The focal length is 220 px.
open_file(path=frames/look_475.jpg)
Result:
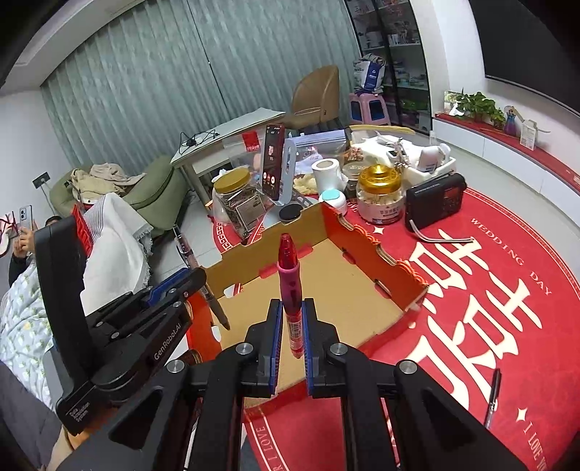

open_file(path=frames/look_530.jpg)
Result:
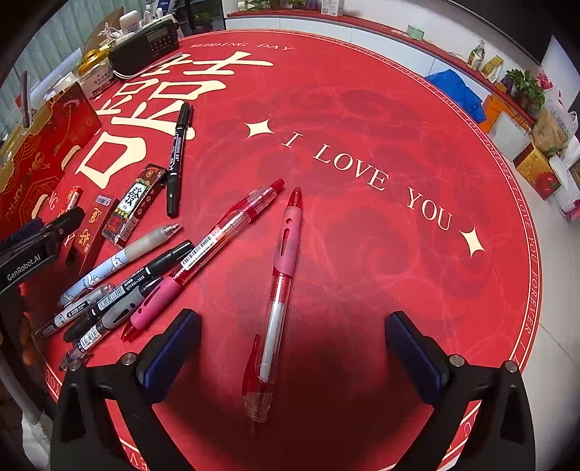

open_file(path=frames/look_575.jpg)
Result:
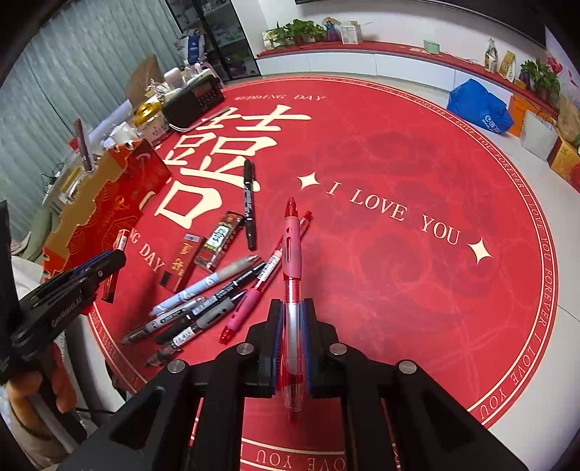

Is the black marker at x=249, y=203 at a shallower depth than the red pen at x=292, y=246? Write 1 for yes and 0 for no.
0
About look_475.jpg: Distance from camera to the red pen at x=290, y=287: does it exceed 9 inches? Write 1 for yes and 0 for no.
0
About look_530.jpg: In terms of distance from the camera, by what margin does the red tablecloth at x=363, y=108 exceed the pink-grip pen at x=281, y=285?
2.7 inches
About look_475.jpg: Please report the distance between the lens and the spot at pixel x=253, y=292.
15.8 inches
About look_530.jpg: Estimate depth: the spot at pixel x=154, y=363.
2.5 inches
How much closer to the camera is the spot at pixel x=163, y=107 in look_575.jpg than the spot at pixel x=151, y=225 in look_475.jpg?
33.4 inches
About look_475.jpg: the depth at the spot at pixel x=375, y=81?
65.0 inches
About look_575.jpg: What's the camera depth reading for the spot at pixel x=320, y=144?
10.7 inches
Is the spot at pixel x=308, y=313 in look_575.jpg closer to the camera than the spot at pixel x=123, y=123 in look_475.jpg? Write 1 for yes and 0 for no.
1
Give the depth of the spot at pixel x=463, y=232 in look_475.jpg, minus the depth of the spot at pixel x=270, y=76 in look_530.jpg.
6.0 inches
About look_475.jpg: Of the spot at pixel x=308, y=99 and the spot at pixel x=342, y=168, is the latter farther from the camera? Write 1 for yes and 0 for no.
0
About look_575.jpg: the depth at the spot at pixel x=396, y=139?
9.7 inches
